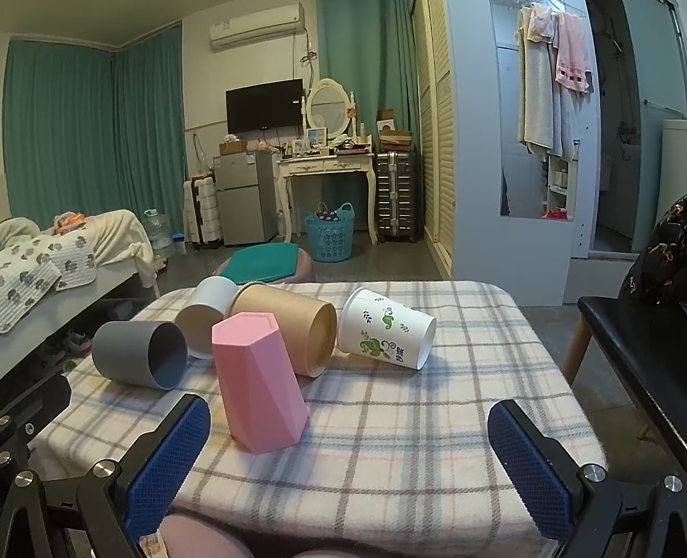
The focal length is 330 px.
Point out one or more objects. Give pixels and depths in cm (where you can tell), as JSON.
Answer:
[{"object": "plaid-covered table", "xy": [432, 426], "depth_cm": 24.1}, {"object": "black chair", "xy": [666, 372]}, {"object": "pink faceted cup", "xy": [256, 383], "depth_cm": 21.0}]

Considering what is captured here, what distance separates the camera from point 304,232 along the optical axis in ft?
9.688

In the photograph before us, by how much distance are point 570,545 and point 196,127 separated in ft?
11.714

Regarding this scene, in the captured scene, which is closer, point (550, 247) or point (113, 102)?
point (550, 247)

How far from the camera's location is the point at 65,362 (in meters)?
1.115

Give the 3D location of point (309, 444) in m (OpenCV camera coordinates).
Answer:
(-0.027, 0.127, 0.235)

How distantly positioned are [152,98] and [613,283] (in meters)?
4.291

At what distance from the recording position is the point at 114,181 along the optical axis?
304.2 cm

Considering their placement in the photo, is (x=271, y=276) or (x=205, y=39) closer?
(x=271, y=276)

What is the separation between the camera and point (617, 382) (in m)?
0.886

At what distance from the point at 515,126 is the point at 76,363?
220.9cm

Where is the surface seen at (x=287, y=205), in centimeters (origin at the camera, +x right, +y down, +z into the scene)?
(-45.9, -60.0, 266.4)

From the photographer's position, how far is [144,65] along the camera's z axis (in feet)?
8.689

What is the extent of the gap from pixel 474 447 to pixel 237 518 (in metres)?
0.180

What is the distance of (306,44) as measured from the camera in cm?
246.8

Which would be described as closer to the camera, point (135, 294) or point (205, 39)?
point (135, 294)

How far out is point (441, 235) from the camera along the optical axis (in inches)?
80.88

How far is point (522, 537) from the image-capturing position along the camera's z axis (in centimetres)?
14.5
